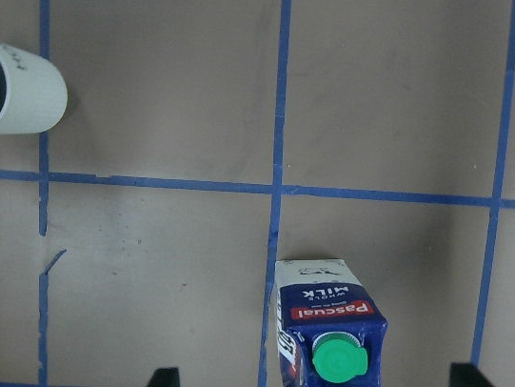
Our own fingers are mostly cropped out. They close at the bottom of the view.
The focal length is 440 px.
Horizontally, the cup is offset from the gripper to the left.
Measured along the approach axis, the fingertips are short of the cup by 21.7 centimetres.
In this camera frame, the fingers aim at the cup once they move up.
